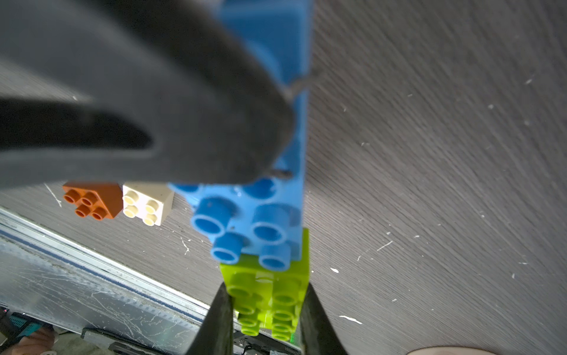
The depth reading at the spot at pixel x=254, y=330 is 3 inches.
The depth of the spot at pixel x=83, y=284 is 13 inches.
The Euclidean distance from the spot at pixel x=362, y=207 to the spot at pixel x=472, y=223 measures 3 inches.
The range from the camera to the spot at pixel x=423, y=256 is 7 inches.
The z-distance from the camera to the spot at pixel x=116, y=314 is 16 inches.
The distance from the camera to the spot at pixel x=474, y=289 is 7 inches.
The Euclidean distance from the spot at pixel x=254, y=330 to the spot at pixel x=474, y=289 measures 9 inches.
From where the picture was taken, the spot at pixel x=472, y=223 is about 6 inches away.
